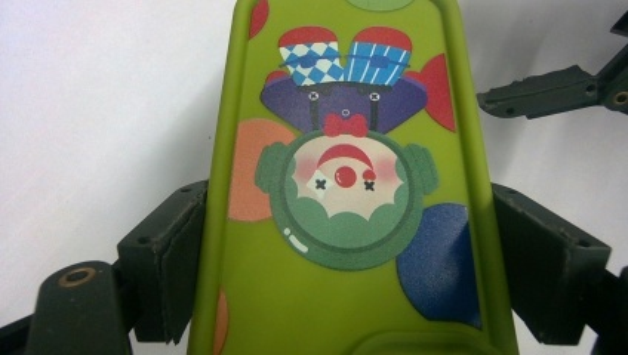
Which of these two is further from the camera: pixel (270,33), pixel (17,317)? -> Pixel (17,317).
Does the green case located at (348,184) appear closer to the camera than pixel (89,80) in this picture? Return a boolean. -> True
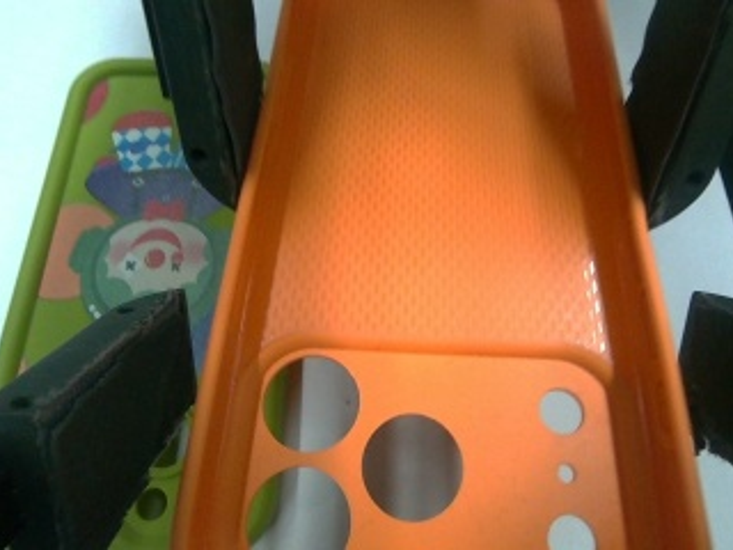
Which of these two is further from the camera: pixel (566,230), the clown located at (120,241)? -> The clown located at (120,241).
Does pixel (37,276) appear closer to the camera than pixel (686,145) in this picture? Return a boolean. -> False
